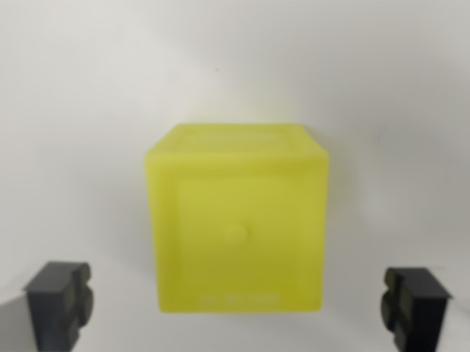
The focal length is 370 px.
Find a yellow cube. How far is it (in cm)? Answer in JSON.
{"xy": [237, 191], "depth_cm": 11.6}
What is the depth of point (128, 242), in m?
0.176
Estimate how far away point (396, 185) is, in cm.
16.8
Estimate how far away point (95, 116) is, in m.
0.161
